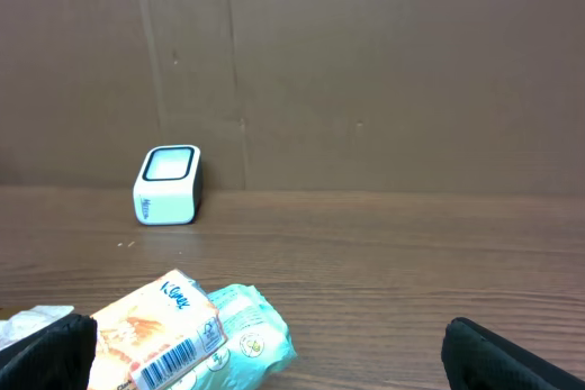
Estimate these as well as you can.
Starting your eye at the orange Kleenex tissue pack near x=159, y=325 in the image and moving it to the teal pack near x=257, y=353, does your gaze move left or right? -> Right
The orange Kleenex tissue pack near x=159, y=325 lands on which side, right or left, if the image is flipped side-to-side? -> Right
